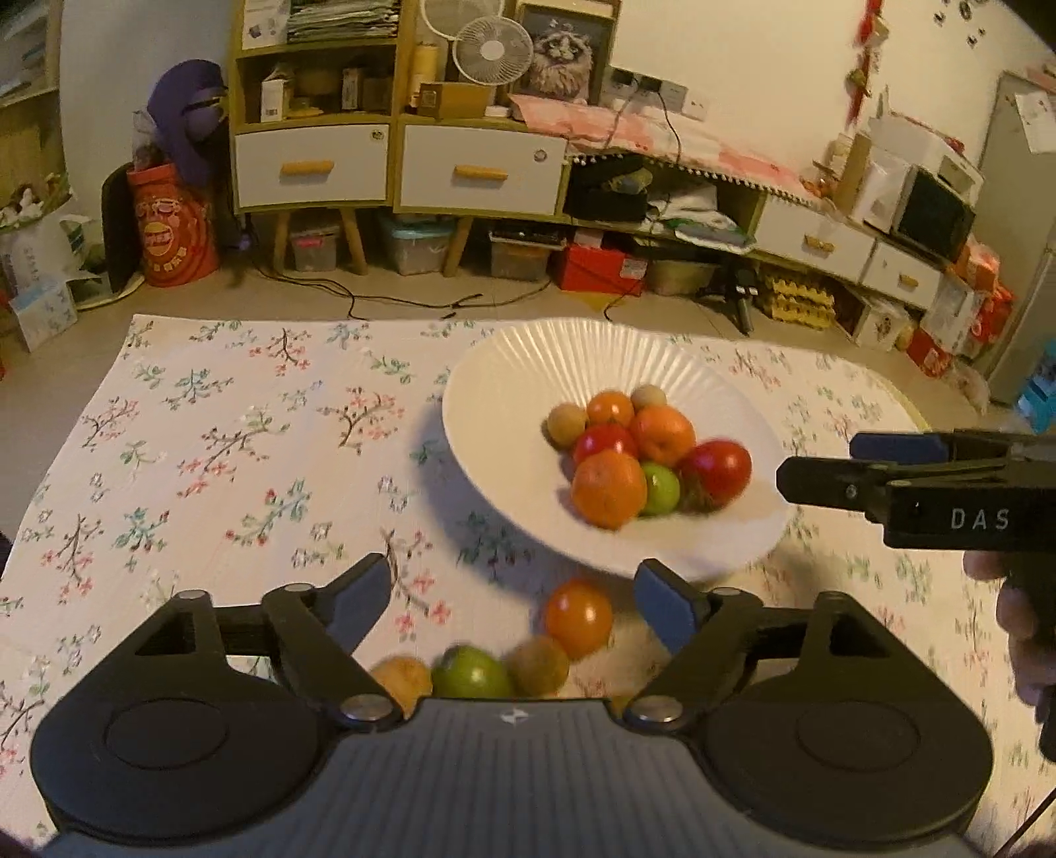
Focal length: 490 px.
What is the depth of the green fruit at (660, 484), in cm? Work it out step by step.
True size: about 2.6 cm
Edge pixels: (660, 516), (661, 466)
Size in the image = sqrt((661 - 660)^2 + (516 - 466)^2) = 50 px
Depth = focal length * true size / size in the image = 490 * 2.6 / 50 = 25.5 cm
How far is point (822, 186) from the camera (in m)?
1.126
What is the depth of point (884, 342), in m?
1.344
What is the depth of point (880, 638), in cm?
6.5
